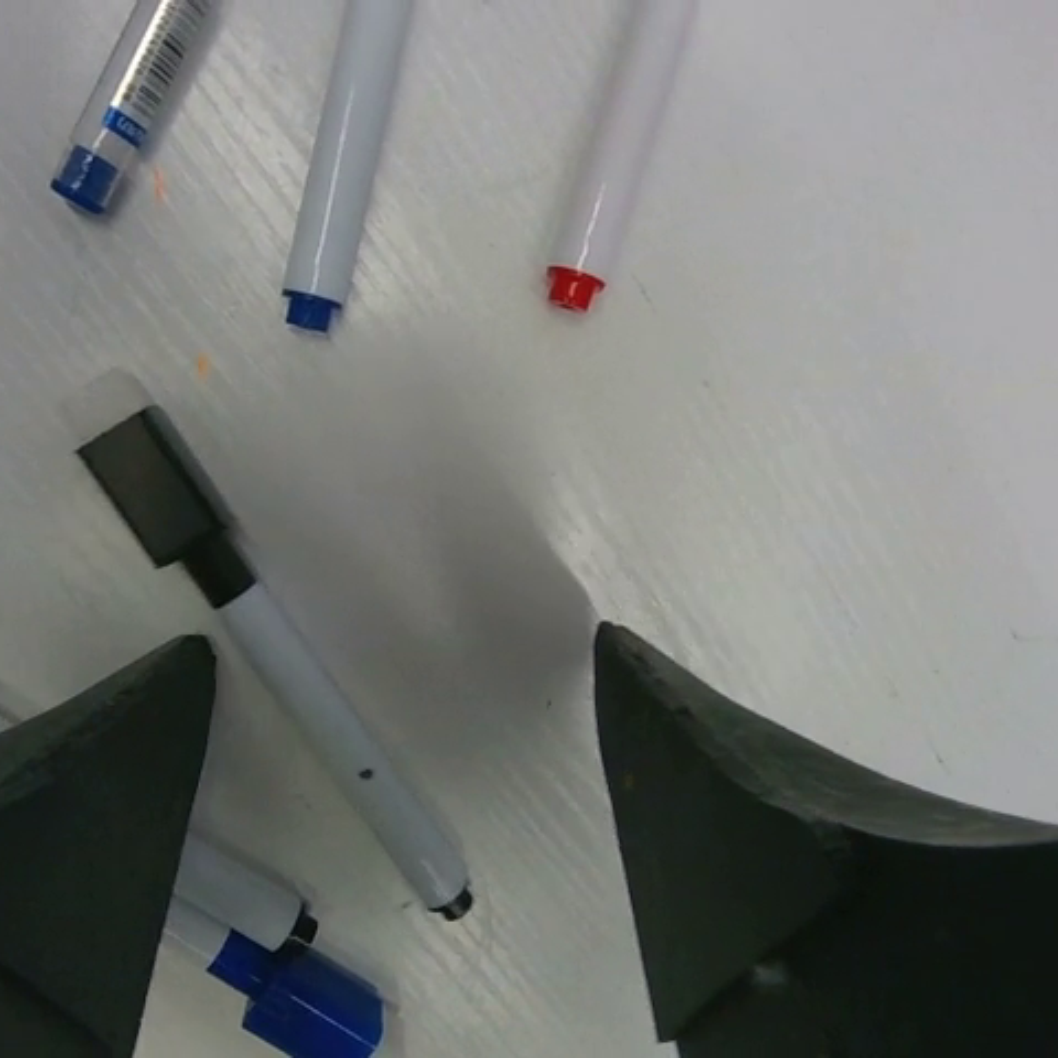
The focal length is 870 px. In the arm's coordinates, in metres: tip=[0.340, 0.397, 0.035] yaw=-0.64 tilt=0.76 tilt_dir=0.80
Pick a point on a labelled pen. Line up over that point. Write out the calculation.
Labelled pen: at (142, 87)
Where the gripper would land: (398, 641)
Error right in the image: about -0.037 m
Error up in the image: about 0.088 m
Image right, in the arm's axes = (cos(yaw), sin(yaw)) = (cos(-0.64), sin(-0.64)) = (0.802, -0.597)
Image up, in the arm's axes = (-sin(yaw), cos(yaw)) = (0.597, 0.802)
Move = error right * image right + error up * image up = -0.037 * (0.802, -0.597) + 0.088 * (0.597, 0.802) = (0.023, 0.093) m
New position = tip + move = (0.340, 0.397) + (0.023, 0.093) = (0.363, 0.490) m
Length of the move = sqrt(0.023^2 + 0.093^2) = 0.096 m
Already lined up (within 0.02 m)? 0.096 >= 0.02, so no
